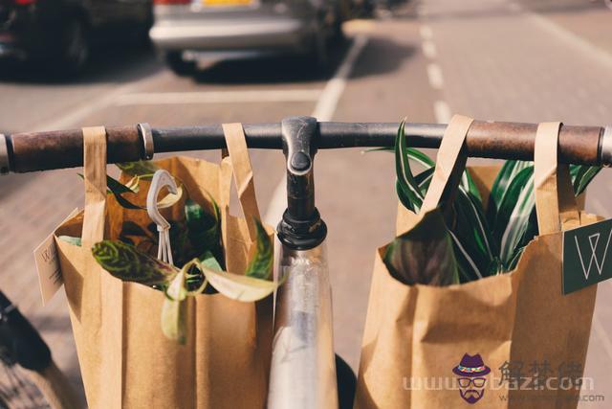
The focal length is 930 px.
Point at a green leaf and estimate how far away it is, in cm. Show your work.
Position in the image: (514, 214)
Endpoints: (502, 262), (528, 167)
Size in the image = √((528 − 502)² + (262 − 167)²) = 98 px
Real size ≈ 10.3 cm
Depth = focal length × real size ÷ size in the image = 930 × 10.3 ÷ 98 = 97.7 cm
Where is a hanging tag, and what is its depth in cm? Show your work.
Position in the image: (49, 265)
Endpoints: (43, 305), (72, 211)
Size in the image = √((72 − 43)² + (305 − 211)²) = 98 px
Real size ≈ 9.7 cm
Depth = focal length × real size ÷ size in the image = 930 × 9.7 ÷ 98 = 92.1 cm
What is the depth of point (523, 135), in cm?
92.1
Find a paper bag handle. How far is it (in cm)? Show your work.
Position in the image: (94, 185)
Endpoints: (90, 247), (95, 126)
Size in the image = √((95 − 90)² + (247 − 126)²) = 121 px
Real size ≈ 11.9 cm
Depth = focal length × real size ÷ size in the image = 930 × 11.9 ÷ 121 = 91.5 cm
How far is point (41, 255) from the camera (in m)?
0.92
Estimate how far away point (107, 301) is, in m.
0.89
